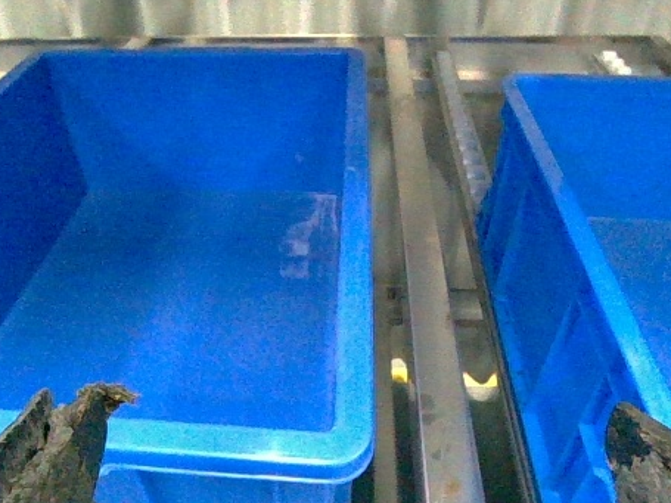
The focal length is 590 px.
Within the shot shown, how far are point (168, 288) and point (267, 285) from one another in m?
0.10

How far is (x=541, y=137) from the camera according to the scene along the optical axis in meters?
0.50

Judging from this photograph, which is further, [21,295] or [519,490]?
[21,295]

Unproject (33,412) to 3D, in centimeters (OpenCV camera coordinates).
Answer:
(-4.4, 2.3, 8.2)

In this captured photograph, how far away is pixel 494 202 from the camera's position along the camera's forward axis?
58.3 centimetres

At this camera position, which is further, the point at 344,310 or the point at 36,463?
the point at 344,310

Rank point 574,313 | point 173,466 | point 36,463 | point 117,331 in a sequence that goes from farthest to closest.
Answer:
1. point 117,331
2. point 574,313
3. point 173,466
4. point 36,463

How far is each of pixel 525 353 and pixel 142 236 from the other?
1.379ft

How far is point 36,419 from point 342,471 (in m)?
0.19

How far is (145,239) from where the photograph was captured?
25.42 inches

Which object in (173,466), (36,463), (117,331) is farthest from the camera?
(117,331)

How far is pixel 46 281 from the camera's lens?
1.929 feet

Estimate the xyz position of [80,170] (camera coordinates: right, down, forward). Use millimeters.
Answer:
(-310, -98, 703)

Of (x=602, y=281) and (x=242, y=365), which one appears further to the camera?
(x=242, y=365)

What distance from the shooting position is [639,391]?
11.33 inches

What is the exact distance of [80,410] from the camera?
0.287 feet

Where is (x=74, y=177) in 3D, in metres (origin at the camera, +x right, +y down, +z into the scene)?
(-0.309, -0.087, 0.685)

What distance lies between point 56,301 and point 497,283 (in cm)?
42.3

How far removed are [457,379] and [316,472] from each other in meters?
0.23

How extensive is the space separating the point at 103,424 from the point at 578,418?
0.34 metres

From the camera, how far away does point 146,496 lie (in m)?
0.28

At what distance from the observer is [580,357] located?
371 mm

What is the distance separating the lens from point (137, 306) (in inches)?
22.11
